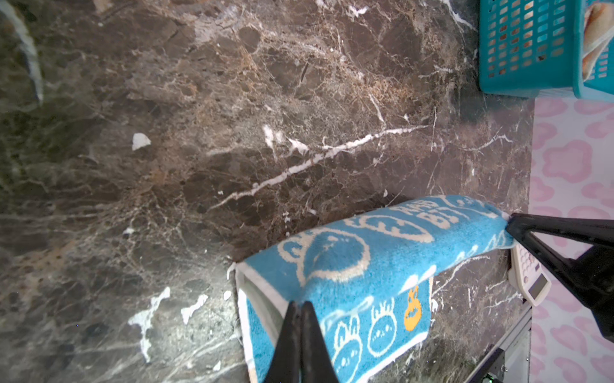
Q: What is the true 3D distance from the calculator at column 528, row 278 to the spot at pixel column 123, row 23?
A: 72.8 cm
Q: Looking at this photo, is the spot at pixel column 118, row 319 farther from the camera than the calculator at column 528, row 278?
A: no
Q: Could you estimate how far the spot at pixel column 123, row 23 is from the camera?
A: 12.4 cm
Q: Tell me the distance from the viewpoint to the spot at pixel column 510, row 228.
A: 20.4 cm
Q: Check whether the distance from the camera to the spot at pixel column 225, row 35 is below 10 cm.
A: no
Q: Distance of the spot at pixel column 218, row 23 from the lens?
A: 14.9 cm
